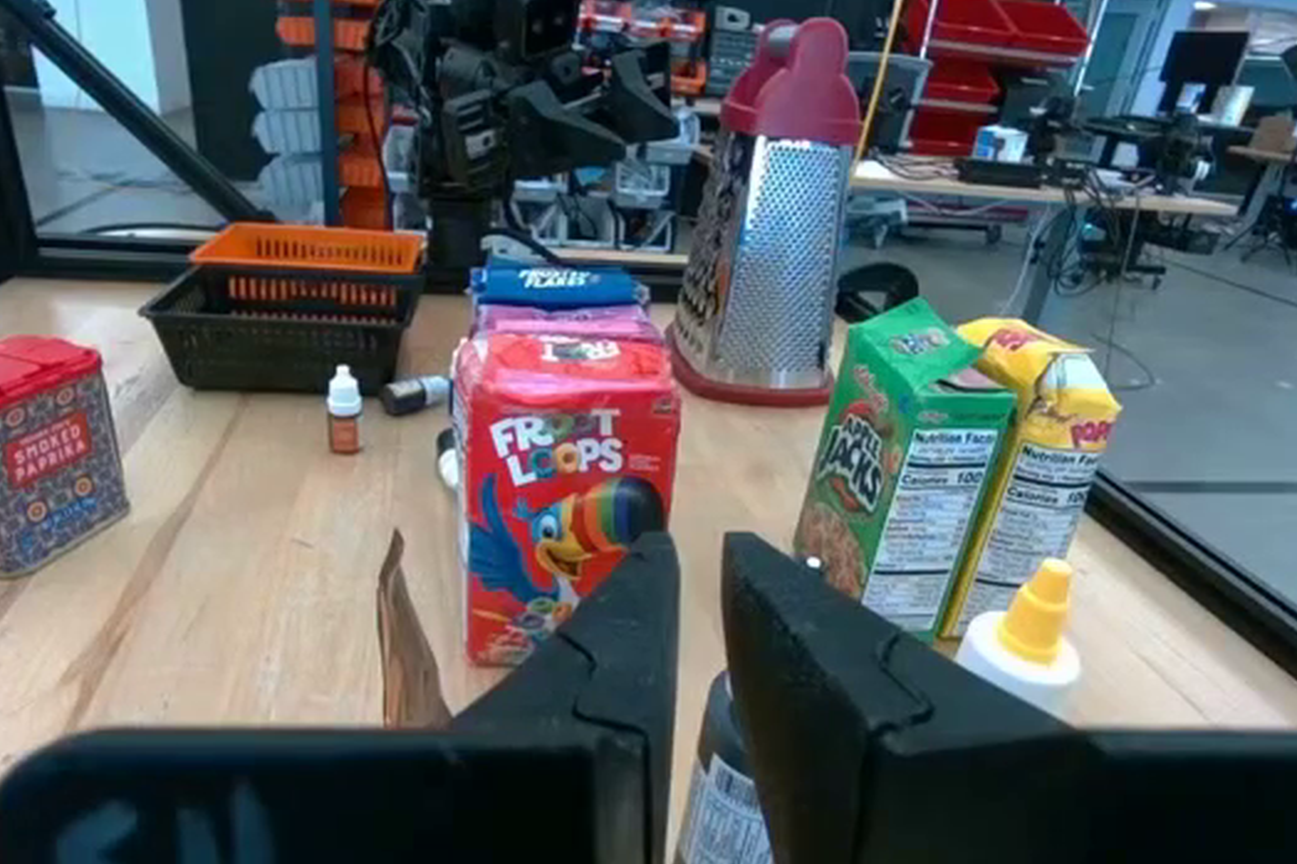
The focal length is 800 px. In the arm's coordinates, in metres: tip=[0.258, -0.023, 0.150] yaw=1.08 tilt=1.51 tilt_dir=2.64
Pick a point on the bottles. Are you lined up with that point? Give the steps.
Bottles: at (1033, 632)
Spot straight below the gripper: below the image
Error right in the image ≈ 0.098 m
Error up in the image ≈ 0.066 m
Image right, in the arm's axes = (cos(yaw), sin(yaw)) = (cos(1.08), sin(1.08)) = (0.471, 0.882)
Image up, in the arm's axes = (-sin(yaw), cos(yaw)) = (-0.882, 0.471)
Move = error right × image right + error up × image up = 0.098 × (0.471, 0.882) + 0.066 × (-0.882, 0.471) = (-0.012, 0.118) m
Goal = tip + move = (0.258, -0.023) + (-0.012, 0.118) = (0.246, 0.095) m
Distance to move = √((-0.012)² + 0.118²) = 0.119 m
Lined up (within 0.02 m)? 0.119 ≥ 0.02, so no
